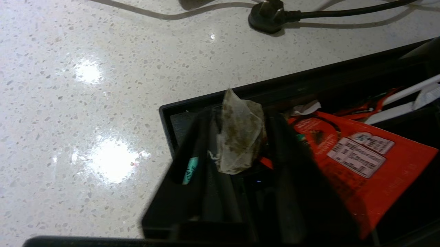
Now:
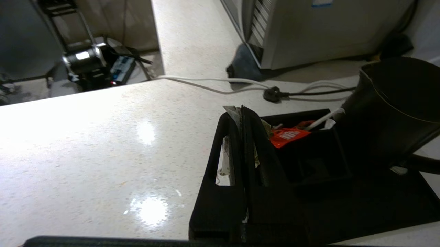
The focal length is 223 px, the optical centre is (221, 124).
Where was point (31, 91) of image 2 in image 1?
out of view
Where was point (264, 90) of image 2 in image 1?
[250, 6]
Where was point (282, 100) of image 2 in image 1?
[287, 28]
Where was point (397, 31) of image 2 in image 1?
out of view
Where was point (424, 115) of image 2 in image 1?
out of view
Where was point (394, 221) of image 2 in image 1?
out of view
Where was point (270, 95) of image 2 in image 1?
[265, 19]
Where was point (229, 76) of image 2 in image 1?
out of view
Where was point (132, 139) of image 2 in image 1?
out of view
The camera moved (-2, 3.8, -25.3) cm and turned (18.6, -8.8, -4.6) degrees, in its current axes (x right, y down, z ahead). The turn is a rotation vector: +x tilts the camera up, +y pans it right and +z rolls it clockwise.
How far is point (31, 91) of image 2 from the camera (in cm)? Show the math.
Match in image 1: out of view, so can't triangulate
Depth: about 158.5 cm
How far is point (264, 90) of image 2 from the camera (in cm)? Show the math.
Match in image 1: (250, 6)
Lens distortion: small
Without the rotation = (250, 6) rotated by (-18.6, 8.8, 4.6) degrees = (287, 89)
Parallax in x = 287 - 264 = 23 px
Pixels from centre = 287 - 221 = 66 px
Depth = (focal length * move right - pixels from centre * move ahead) / parallax = (223 * (-2) - 66 * (-25.3)) / 23 = (-446 - (-1669.8)) / 23 = 1223.8 / 23 = 53.2 cm
